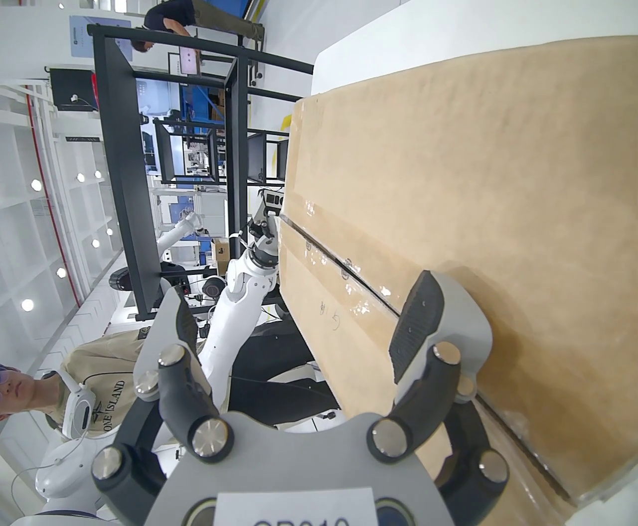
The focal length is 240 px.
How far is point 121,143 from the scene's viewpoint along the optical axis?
24.81 inches

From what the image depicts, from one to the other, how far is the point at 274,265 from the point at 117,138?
1.834ft

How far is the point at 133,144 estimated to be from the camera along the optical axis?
0.721 metres

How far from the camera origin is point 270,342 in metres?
0.878

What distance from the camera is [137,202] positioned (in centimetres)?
74.7

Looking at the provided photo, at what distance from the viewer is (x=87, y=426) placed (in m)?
0.705

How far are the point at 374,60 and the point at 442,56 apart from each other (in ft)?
0.458

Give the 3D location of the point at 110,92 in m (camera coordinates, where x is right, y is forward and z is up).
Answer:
(-0.486, 0.547, 0.416)

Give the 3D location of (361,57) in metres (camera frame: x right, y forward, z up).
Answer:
(0.088, 0.384, 0.345)

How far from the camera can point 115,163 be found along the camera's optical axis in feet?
1.955

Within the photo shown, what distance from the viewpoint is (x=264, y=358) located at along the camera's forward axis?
0.856m

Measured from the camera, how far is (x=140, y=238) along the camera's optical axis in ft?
2.486

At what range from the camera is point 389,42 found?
323 millimetres

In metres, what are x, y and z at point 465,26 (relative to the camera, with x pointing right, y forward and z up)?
(0.164, 0.223, 0.247)

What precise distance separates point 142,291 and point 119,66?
0.633 meters
